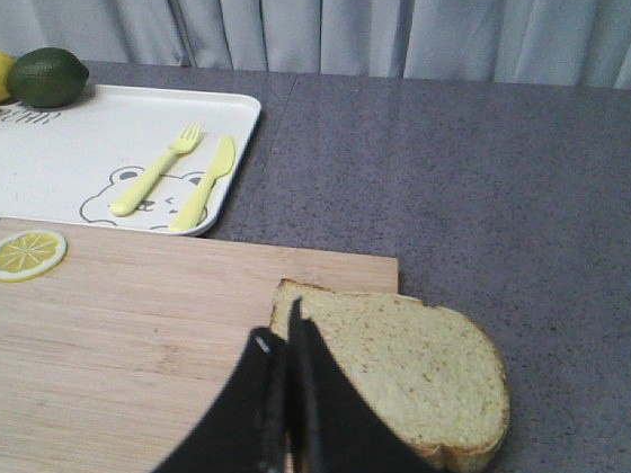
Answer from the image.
Prompt: How much distance separates the camera from the bread near x=421, y=364, in mm? Reply in plain English.
Response: The bread near x=421, y=364 sits about 326 mm away.

Prompt: my fingertips and the wooden cutting board near x=64, y=380: how far apart, in mm? Reply in plain English.
Response: Looks like 269 mm.

Prompt: Say whether the arm needs to shift left or right to align with the bread near x=421, y=364. Reply in plain English.
Response: Easy: right.

